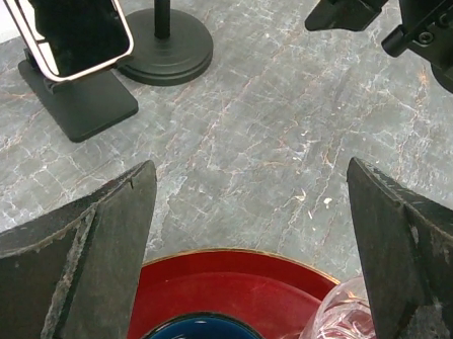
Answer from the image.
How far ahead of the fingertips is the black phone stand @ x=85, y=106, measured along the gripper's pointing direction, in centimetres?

16.6 centimetres

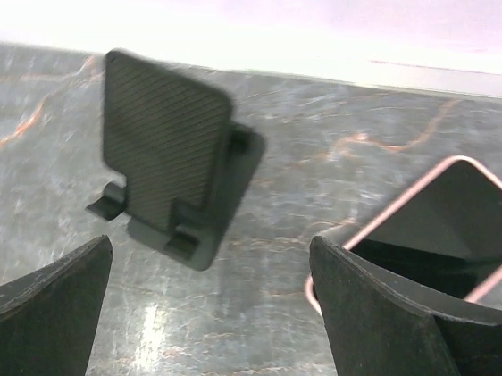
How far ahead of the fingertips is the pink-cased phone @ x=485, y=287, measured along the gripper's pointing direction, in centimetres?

1.8 centimetres

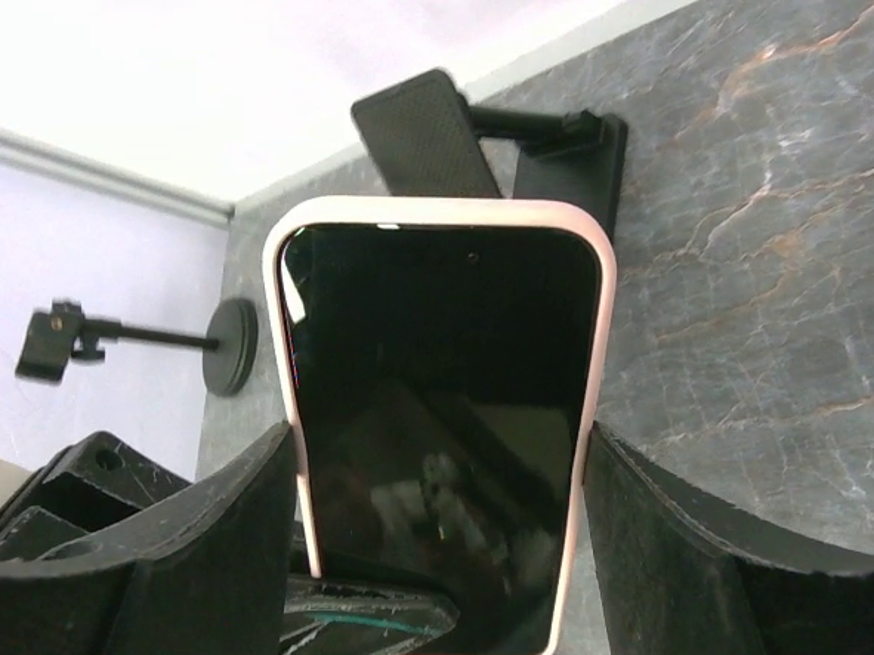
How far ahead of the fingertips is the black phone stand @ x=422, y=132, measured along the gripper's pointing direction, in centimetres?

15.2 centimetres

